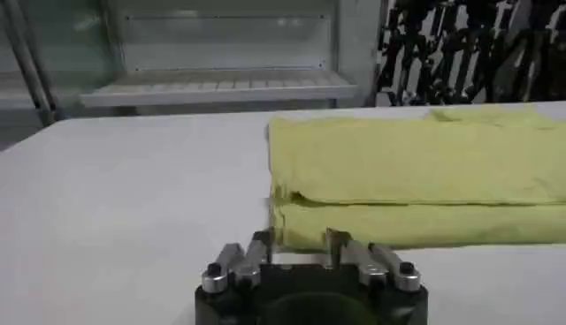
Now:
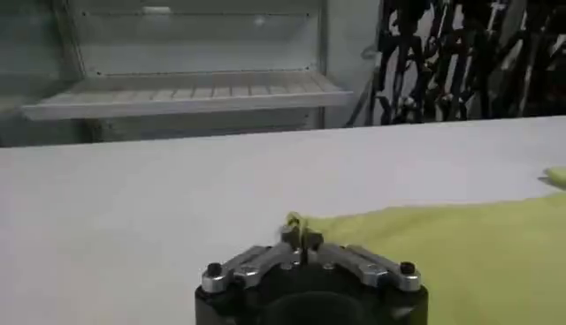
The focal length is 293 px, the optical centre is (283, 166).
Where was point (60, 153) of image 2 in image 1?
[125, 122]
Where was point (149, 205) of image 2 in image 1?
[193, 151]
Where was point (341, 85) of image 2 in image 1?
[350, 79]
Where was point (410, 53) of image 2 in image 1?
[415, 50]
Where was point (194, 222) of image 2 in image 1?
[224, 160]
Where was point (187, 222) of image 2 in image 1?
[219, 160]
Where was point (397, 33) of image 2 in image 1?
[403, 32]
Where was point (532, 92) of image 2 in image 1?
[536, 88]
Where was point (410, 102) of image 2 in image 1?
[414, 95]
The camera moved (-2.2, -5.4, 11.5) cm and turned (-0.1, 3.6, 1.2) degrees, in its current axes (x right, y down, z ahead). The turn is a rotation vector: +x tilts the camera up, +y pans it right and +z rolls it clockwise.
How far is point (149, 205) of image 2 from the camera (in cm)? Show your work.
Same point in image 1: (193, 151)
Lens distortion: small
Corrected for the turn = (193, 151) rotated by (0.1, -3.6, -1.2) degrees = (172, 152)
Shift in y = 152 - 205 = -53 px
Pixels from centre = 152 - 166 = -14 px
Depth = (focal length · move down - pixels from centre · move ahead) / shift = (293 · (-5.4) - (-14) · 11.5) / (-53) = (-1582.2 - (-161)) / (-53) = -1421.2 / (-53) = 26.8 cm
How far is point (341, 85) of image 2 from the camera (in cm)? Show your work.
Same point in image 1: (350, 79)
Lens distortion: small
Corrected for the turn = (350, 79) rotated by (0.1, -3.6, -1.2) degrees = (329, 78)
Shift in x = 329 - 341 = -12 px
Pixels from centre = 329 - 283 = 46 px
Depth = (focal length · move right - pixels from centre · move ahead) / shift = (293 · (-2.2) - 46 · 11.5) / (-12) = (-644.6 - 529) / (-12) = -1173.6 / (-12) = 97.8 cm
